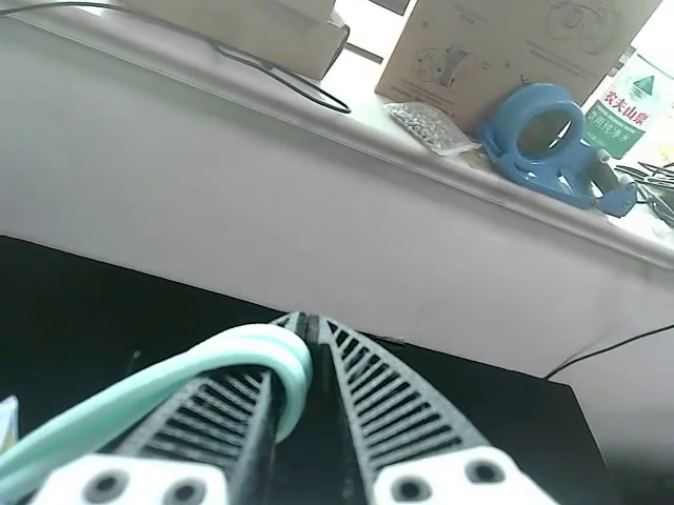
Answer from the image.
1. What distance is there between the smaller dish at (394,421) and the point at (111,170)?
smaller dish not found
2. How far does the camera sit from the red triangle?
not in view
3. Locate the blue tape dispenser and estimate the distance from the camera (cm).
(547,147), 52.4 cm
